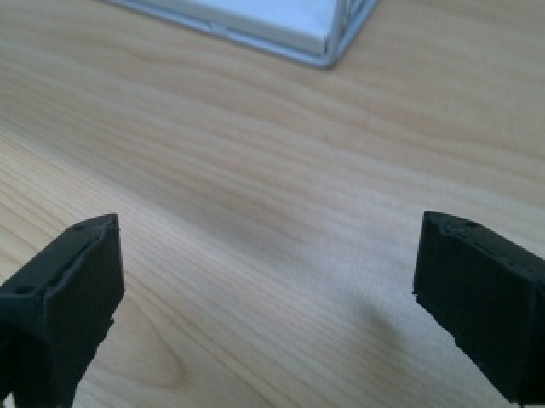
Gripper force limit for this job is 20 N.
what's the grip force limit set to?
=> The grip force limit is 20 N.
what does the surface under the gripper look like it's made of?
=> It looks like wood or a wood-effect laminate.
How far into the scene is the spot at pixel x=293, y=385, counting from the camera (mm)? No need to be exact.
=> 111 mm
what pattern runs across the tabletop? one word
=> Woodgrain
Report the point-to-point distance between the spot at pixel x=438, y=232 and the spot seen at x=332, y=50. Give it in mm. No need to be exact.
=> 116 mm
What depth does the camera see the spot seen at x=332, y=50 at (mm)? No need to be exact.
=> 172 mm
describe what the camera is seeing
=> Two dark gripper fingers are open over a mostly bare, light wood-look surface, with part of a white and grey object at the top edge.
